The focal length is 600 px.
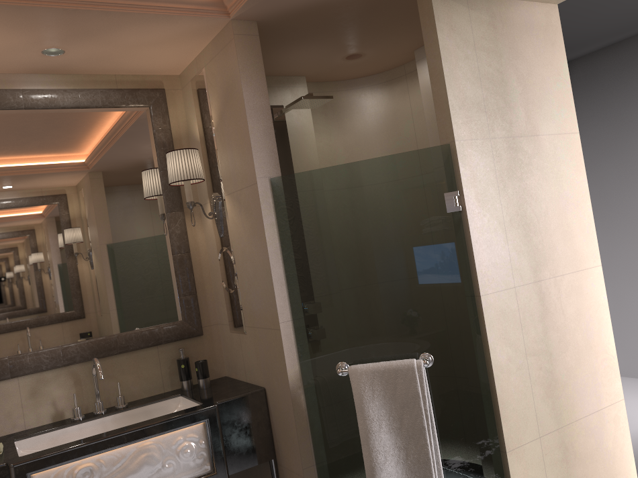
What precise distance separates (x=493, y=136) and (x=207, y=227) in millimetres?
1519

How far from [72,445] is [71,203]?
44.9 inches

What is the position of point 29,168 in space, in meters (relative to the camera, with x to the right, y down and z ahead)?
(-1.35, -0.33, 2.78)

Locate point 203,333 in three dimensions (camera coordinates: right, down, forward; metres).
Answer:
(-0.61, 0.50, 3.13)

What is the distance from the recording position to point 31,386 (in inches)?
107

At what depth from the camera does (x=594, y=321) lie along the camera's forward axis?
2743 millimetres

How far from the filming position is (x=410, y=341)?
18.2 ft

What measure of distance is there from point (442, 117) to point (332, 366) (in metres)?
3.24

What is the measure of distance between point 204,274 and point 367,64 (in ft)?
5.20

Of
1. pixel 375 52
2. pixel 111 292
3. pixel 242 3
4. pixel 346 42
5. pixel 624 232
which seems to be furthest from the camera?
pixel 624 232

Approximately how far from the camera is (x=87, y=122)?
115 inches

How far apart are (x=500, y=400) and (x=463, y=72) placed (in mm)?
1346

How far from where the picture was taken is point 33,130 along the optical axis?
2.80m

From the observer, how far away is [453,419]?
211 inches

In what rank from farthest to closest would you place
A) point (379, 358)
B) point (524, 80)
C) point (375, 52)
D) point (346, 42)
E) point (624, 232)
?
point (379, 358) > point (624, 232) > point (375, 52) > point (346, 42) > point (524, 80)

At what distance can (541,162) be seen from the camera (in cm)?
266

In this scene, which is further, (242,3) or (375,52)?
(375,52)

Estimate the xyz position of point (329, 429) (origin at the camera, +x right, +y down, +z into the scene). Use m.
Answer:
(0.09, 1.61, 5.04)

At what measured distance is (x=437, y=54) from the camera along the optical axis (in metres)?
2.42

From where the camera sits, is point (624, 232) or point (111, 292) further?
point (624, 232)

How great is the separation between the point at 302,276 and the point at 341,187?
40.6 inches

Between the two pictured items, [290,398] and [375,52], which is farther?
[375,52]

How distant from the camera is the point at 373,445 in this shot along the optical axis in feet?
7.87
